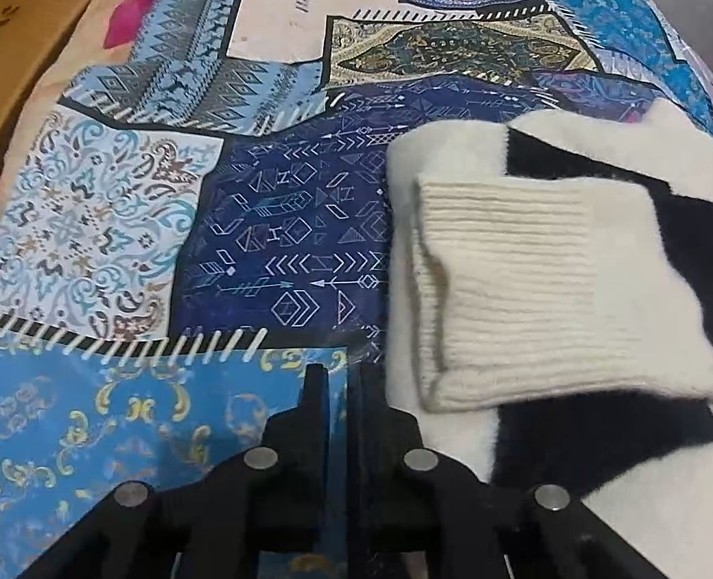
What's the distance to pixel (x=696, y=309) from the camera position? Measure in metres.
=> 0.130 metres
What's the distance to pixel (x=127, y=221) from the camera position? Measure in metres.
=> 0.205 metres
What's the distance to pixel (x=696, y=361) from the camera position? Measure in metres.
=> 0.116 metres
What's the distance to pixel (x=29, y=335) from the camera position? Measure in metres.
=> 0.162 metres
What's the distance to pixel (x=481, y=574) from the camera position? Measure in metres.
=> 0.054 metres
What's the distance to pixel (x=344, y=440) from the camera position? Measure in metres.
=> 0.141 metres
